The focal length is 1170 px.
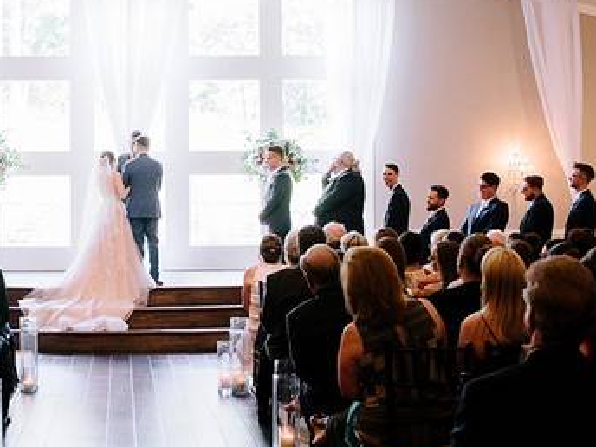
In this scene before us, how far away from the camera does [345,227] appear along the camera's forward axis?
37.8ft

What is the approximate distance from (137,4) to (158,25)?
37 centimetres

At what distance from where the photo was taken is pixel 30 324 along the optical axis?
898 cm

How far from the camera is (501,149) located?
1482 cm

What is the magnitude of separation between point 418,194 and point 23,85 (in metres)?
5.20

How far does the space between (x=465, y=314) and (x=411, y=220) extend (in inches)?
385

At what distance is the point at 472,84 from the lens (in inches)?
583

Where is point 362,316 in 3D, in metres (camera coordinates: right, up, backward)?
(0.24, -0.35, -4.59)

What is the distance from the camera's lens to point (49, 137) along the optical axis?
48.6ft

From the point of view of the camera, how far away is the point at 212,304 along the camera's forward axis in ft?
39.8

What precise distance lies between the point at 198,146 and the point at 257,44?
60.8 inches

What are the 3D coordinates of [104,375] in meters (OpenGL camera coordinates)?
(-1.57, -1.23, -9.44)

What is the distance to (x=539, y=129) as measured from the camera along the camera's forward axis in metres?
14.9

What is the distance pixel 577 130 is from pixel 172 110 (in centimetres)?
495

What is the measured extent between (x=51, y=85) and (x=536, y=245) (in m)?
9.07

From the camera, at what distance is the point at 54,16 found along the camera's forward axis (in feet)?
48.8

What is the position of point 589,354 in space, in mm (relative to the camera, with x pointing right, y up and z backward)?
(990, -447, -4234)

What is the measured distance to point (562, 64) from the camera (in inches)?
570
